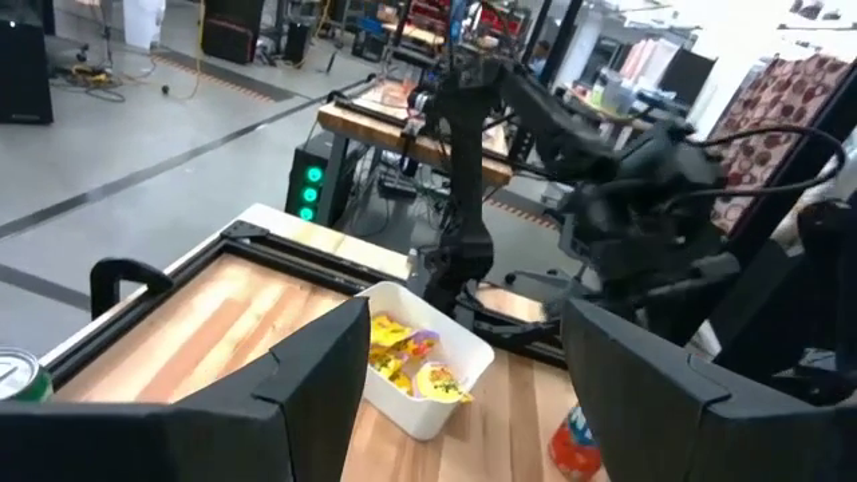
The fingertips would come level with the white bin near (421, 415) after a forward move of twelve inches.
Measured sideways from the fingers, the position of the white bin near (421, 415) is one inch left.
For pointing at the white bin near (421, 415), the required shift in the wrist image is down.
